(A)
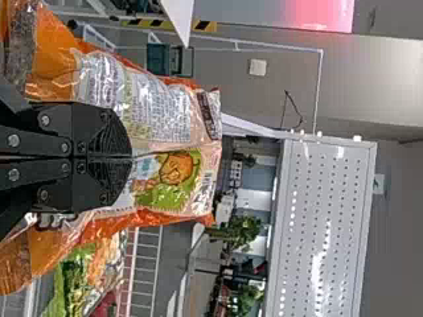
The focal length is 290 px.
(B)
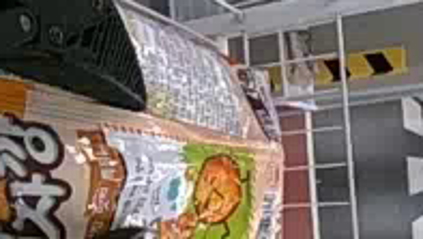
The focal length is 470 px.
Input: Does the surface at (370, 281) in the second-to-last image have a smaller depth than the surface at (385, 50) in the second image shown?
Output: no
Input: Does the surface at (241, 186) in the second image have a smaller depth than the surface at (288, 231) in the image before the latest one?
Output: yes
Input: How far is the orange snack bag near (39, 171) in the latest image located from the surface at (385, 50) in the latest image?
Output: 1.91 metres
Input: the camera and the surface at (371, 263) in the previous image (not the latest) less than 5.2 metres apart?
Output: yes
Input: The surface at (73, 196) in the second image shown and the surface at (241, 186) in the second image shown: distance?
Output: 0.11 metres
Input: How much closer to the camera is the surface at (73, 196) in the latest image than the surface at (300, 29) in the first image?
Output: 2.04 metres
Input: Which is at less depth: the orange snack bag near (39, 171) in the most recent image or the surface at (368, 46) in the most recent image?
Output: the orange snack bag near (39, 171) in the most recent image
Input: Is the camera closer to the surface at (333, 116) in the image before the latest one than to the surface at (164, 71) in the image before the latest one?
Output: no
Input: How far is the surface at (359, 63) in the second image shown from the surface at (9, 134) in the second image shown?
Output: 1.96 metres
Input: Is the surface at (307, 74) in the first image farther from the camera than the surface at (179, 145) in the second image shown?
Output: yes
